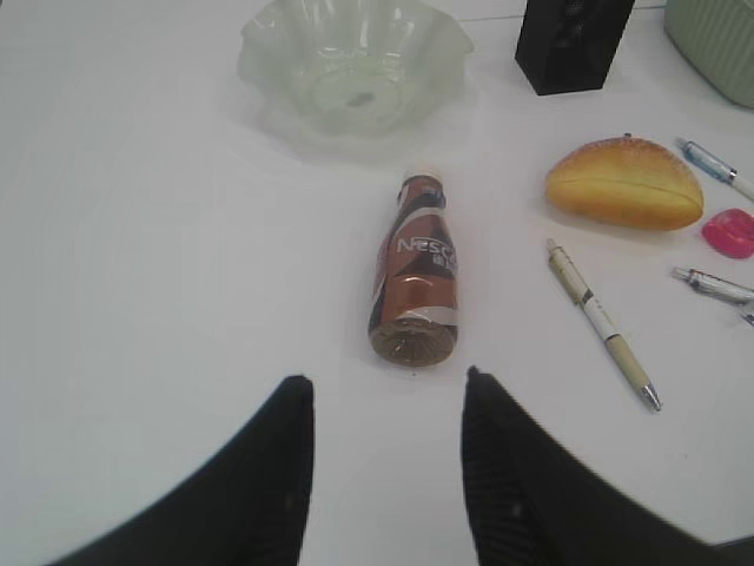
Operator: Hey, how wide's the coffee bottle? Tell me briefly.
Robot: Roughly 5.3 cm.
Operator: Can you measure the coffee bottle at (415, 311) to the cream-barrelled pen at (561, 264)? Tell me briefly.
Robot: roughly 15.0 cm
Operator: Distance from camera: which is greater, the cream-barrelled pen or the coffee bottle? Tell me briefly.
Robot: The cream-barrelled pen, I'd say.
